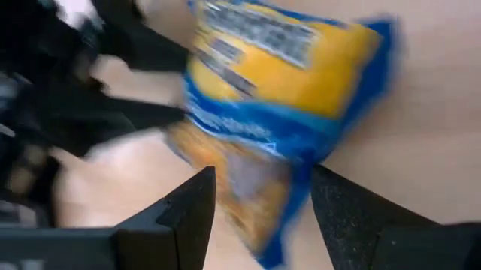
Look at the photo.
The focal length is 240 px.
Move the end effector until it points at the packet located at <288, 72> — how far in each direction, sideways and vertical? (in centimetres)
Right: 1.0 cm, then up: 4.5 cm
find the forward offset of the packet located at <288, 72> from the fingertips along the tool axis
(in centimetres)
Roughly 0.8 cm
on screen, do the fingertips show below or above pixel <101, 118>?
Below
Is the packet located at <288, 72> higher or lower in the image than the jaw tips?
Higher
